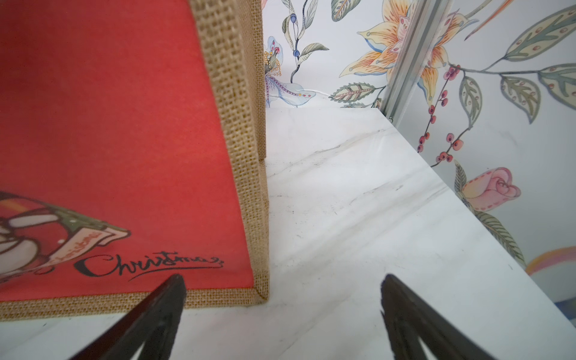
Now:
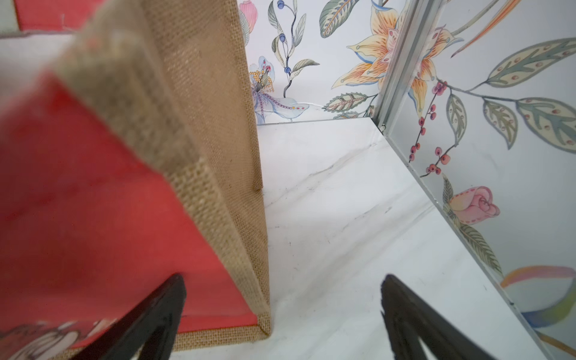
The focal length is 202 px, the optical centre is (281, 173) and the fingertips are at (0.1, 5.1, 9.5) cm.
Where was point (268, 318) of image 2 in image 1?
[267, 282]
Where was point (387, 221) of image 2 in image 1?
[399, 197]
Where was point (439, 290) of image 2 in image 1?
[459, 267]
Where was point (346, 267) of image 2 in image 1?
[355, 238]
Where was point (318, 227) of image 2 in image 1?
[324, 198]
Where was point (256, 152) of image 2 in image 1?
[262, 125]
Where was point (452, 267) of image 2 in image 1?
[472, 245]
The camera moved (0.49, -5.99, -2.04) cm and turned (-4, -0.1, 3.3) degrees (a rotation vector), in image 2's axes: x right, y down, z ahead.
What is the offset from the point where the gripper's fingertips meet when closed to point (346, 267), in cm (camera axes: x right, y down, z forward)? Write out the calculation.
Match in image 1: (355, 238)
Lens distortion: small
Without the rotation = (355, 238) rotated by (4, 0.1, -3.3) degrees = (357, 219)
Parallax in y = 219 - 267 = -48 px
Pixels from centre = 219 - 173 = 46 px
Depth = (focal length * move down - pixels from centre * move ahead) / parallax = (202 * (-5.99) - 46 * (-2.04)) / (-48) = (-1209.98 - (-93.84)) / (-48) = -1116.14 / (-48) = 23.3 cm
Right of the camera ≈ 7.5 cm
Down from the camera ≈ 10.2 cm
From the fingertips = (right, down, depth) - fingertips = (7.5, 10.2, 23.3) - (0.1, 5.1, 9.5) = (7.4, 5.1, 13.8) cm
Between the fingers? no
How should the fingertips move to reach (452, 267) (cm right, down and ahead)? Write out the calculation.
Match in image 1: (472, 245)
Lens distortion: small
Without the rotation = (472, 245) rotated by (4, 0.1, -3.3) degrees = (472, 219)
Parallax in y = 219 - 267 = -48 px
Pixels from centre = 219 - 173 = 46 px
Depth = (focal length * move down - pixels from centre * move ahead) / parallax = (202 * (-5.99) - 46 * (-2.04)) / (-48) = (-1209.98 - (-93.84)) / (-48) = -1116.14 / (-48) = 23.3 cm
Right of the camera ≈ 19.9 cm
Down from the camera ≈ 10.2 cm
From the fingertips = (right, down, depth) - fingertips = (19.9, 10.2, 23.3) - (0.1, 5.1, 9.5) = (19.8, 5.1, 13.8) cm
Between the fingers? no
